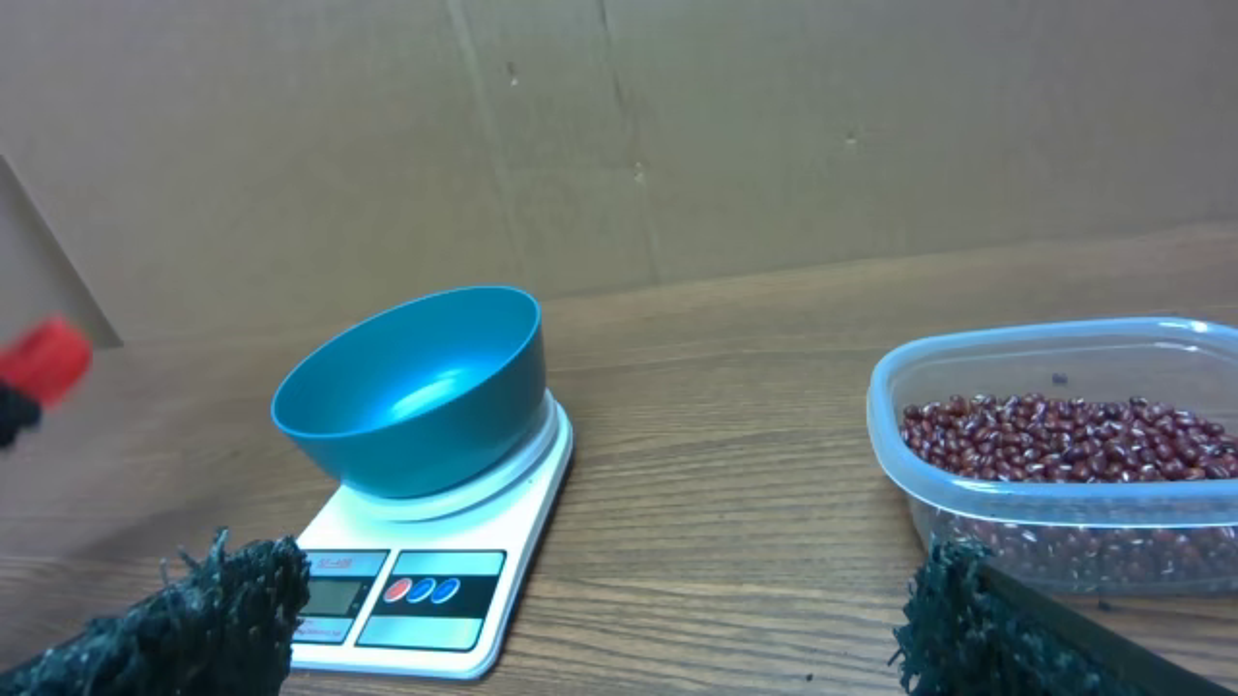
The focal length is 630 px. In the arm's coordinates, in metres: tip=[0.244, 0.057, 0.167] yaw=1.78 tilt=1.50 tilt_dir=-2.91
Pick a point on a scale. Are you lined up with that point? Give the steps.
Scale: at (422, 559)
Going straight down, the gripper lands: below the picture
Gap right in the picture ≈ -0.146 m
Gap up in the picture ≈ 0.176 m
Picture right, in the arm's axes = (cos(yaw), sin(yaw)) = (cos(1.78), sin(1.78)) = (-0.208, 0.978)
Picture up, in the arm's axes = (-sin(yaw), cos(yaw)) = (-0.978, -0.208)
Move = gap right · picture right + gap up · picture up = -0.146 · (-0.208, 0.978) + 0.176 · (-0.978, -0.208) = (-0.142, -0.179) m
New position = tip + move = (0.244, 0.057) + (-0.142, -0.179) = (0.102, -0.122) m
Length of the move = √((-0.142)² + (-0.179)²) = 0.228 m
Lined up (within 0.02 m)? 0.228 ≥ 0.02, so no
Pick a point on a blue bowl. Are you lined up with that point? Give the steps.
Blue bowl: at (393, 441)
Going straight down, the gripper lands: below the picture
Gap right in the picture ≈ -0.138 m
Gap up in the picture ≈ 0.190 m
Picture right, in the arm's axes = (cos(yaw), sin(yaw)) = (cos(1.78), sin(1.78)) = (-0.208, 0.978)
Picture up, in the arm's axes = (-sin(yaw), cos(yaw)) = (-0.978, -0.208)
Move = gap right · picture right + gap up · picture up = -0.138 · (-0.208, 0.978) + 0.190 · (-0.978, -0.208) = (-0.157, -0.174) m
New position = tip + move = (0.244, 0.057) + (-0.157, -0.174) = (0.087, -0.117) m
Length of the move = √((-0.157)² + (-0.174)²) = 0.234 m
Lined up (within 0.02 m)? 0.234 ≥ 0.02, so no
